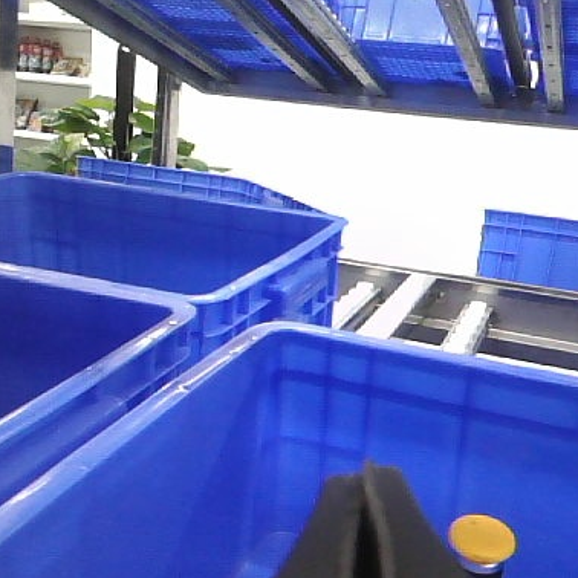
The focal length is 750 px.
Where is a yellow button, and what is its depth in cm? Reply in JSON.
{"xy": [483, 539], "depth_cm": 43.2}
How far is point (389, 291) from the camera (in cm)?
114.7
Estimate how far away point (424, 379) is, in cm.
47.1
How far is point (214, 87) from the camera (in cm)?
222.6
